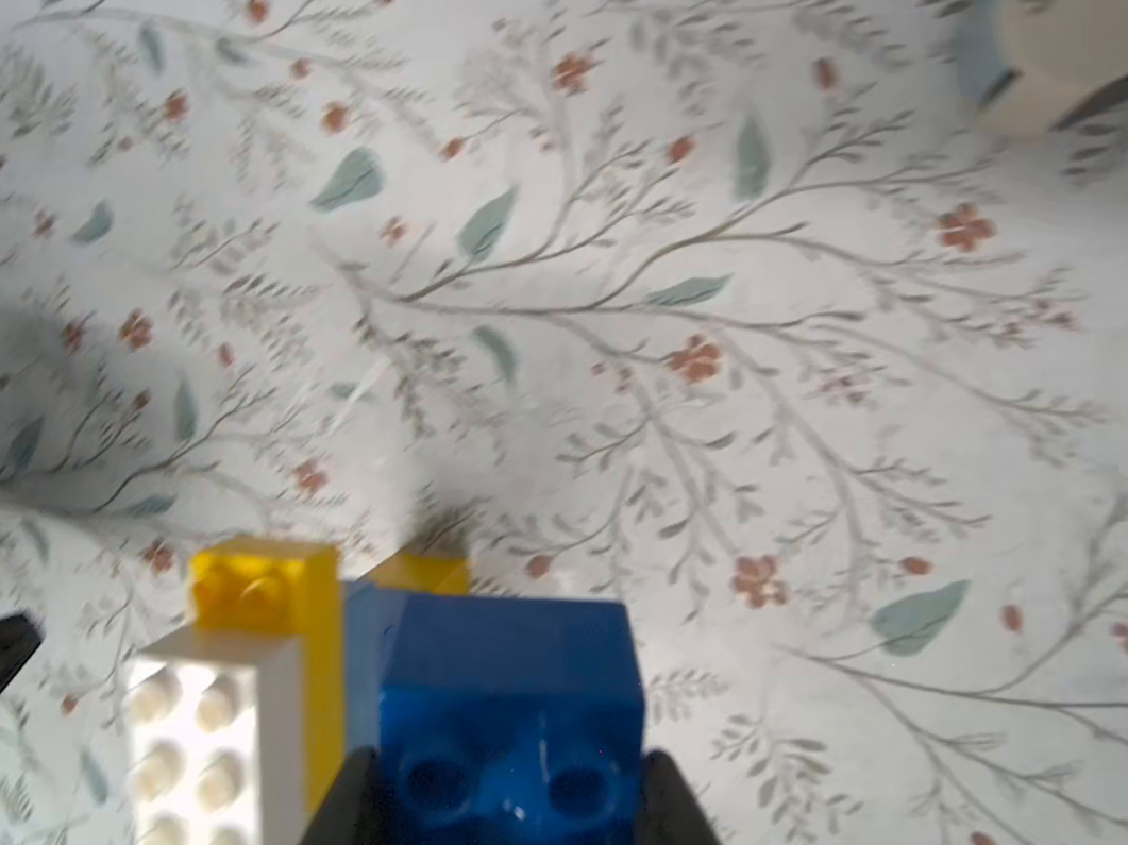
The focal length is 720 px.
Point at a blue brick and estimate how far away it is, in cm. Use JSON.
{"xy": [509, 690], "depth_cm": 8.6}
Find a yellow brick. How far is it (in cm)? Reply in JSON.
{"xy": [268, 588], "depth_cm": 17.3}
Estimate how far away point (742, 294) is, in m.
0.247
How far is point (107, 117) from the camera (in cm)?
31.9
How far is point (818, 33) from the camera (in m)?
0.235
